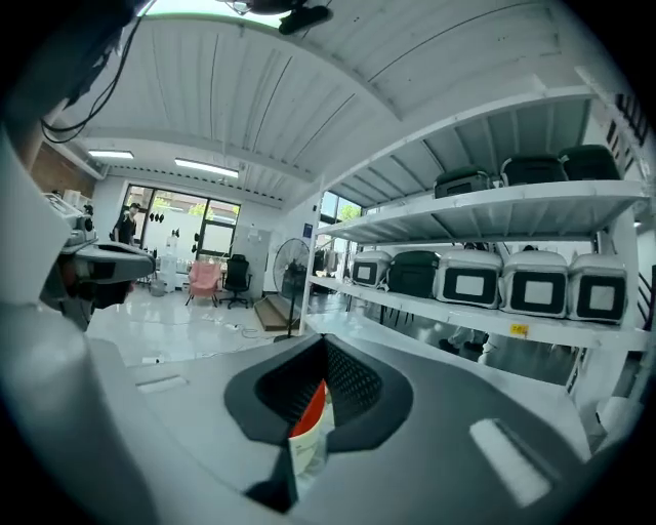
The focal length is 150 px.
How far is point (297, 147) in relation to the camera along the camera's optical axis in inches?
81.48

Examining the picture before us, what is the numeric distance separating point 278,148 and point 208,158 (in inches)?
63.48

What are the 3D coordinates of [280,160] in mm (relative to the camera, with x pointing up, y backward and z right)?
(1783, -2430, -844)

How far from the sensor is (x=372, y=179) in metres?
1.133

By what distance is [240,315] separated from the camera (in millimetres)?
2608

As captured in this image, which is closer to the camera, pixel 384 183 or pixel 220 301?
pixel 384 183

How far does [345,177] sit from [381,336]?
1262mm

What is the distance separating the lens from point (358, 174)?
42.75 inches

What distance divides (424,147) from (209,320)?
3.299 m

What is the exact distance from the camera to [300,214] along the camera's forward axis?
4.837 m

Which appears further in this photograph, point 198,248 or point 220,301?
point 198,248

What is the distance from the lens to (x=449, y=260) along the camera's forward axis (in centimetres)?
60.0

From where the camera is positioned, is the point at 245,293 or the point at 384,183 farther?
the point at 245,293

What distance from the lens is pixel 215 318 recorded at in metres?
2.203

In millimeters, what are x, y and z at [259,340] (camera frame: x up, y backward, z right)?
(-1147, -1902, -942)

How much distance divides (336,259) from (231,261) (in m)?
3.457

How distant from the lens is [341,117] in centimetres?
145.2

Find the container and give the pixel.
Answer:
(311, 405)
